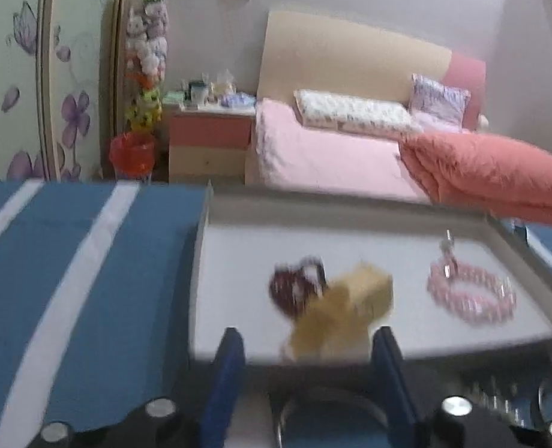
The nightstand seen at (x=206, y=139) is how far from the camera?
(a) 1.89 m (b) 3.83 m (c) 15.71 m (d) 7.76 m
a
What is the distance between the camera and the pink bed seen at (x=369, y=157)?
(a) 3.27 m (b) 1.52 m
b
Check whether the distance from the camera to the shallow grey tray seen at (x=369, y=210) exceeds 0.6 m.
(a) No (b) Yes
a
